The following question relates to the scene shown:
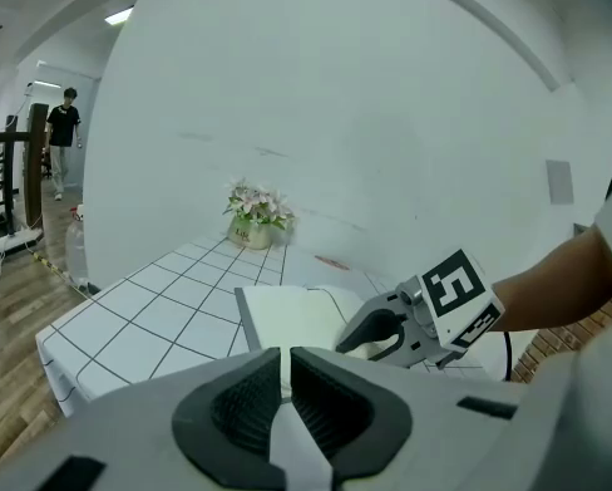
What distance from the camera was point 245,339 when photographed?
23.3 cm

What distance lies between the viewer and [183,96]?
1.761ft

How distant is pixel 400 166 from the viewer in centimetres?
62.5

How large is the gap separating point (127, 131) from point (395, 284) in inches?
51.43

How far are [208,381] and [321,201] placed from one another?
2.092 ft

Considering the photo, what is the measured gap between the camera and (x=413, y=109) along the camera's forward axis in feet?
1.855

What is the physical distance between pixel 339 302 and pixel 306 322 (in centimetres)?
12.2

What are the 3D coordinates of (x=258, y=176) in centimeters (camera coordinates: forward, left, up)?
(62.6, 15.9, 24.2)

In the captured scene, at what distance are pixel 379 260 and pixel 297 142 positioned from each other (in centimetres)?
51.5

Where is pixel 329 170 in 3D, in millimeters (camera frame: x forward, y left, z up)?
(628, -82, 256)

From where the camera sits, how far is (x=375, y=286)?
0.601 m

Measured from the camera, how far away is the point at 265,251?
0.546m

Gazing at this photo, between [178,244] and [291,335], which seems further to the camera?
[178,244]

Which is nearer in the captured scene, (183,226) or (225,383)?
(225,383)

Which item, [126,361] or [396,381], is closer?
[396,381]

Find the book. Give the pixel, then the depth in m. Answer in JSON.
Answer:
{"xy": [297, 313], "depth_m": 0.332}

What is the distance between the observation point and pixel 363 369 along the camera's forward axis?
0.076 metres

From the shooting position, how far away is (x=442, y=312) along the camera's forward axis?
159 mm
